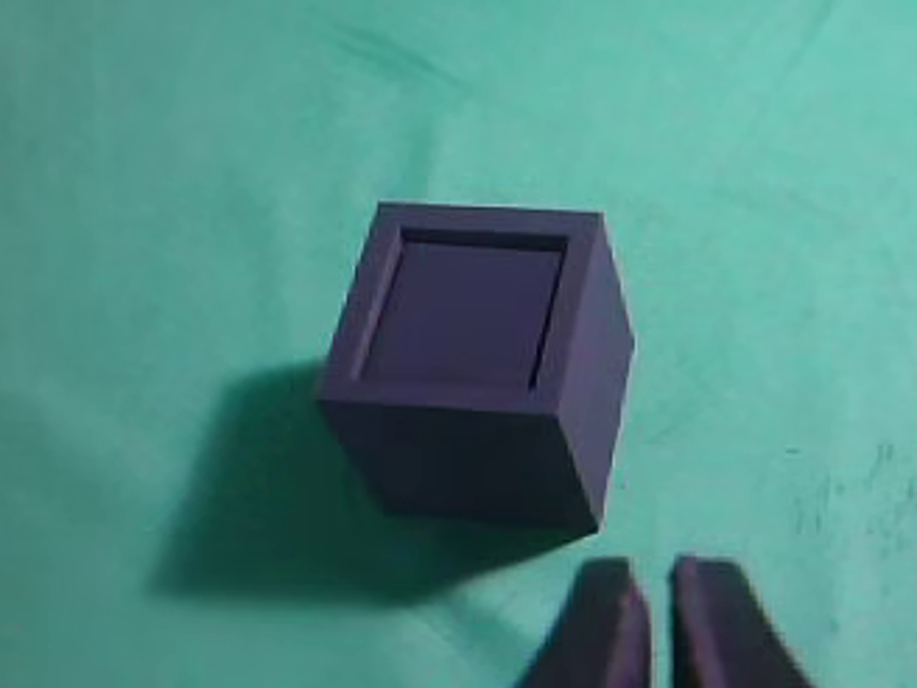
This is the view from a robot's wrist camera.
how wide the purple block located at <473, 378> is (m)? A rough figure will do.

The purple block located at <473, 378>: about 0.11 m.

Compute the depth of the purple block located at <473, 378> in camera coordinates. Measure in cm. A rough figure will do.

That's 43 cm.

